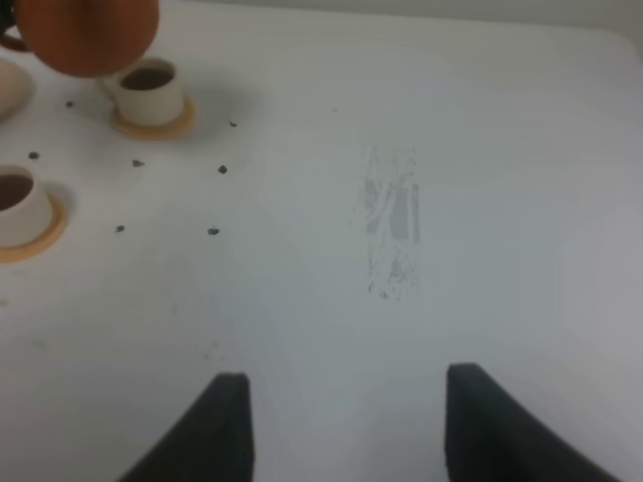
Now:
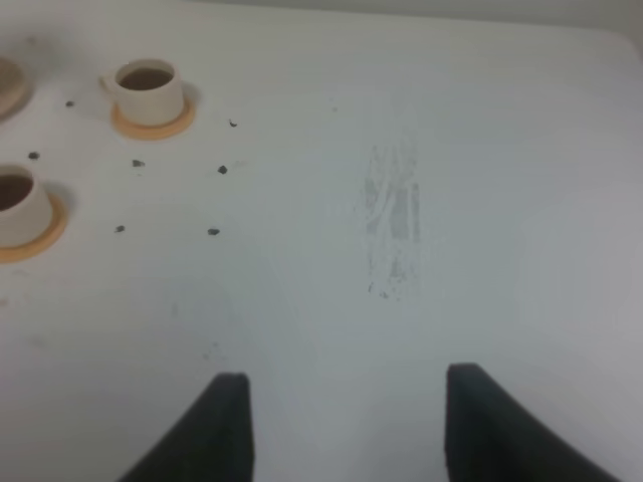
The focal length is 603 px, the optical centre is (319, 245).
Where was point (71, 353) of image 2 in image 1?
[71, 353]
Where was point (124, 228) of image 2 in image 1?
[123, 228]
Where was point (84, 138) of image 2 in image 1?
[85, 138]
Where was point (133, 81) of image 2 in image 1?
[133, 81]
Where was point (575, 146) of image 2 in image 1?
[575, 146]
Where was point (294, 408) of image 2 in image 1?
[293, 408]
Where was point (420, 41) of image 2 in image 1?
[421, 41]
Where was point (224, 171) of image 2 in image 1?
[224, 171]
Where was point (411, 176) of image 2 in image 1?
[411, 176]
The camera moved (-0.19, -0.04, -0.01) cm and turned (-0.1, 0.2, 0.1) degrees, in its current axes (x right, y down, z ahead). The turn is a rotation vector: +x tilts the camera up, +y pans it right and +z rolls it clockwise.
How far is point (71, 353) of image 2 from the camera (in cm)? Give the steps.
In image 1: (71, 353)
Lens distortion: small
With the camera's turn undone = (71, 353) rotated by (0.1, -0.2, -0.1) degrees = (69, 353)
Disparity in x = 69 - 71 = -2 px, too small to triangulate
Depth by eye ≈ 38.2 cm
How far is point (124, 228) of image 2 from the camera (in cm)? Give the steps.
In image 1: (123, 228)
Lens distortion: small
With the camera's turn undone = (123, 228) rotated by (0.1, -0.2, -0.1) degrees = (121, 227)
Disparity in x = 121 - 124 = -3 px, too small to triangulate
Depth by eye ≈ 45.2 cm
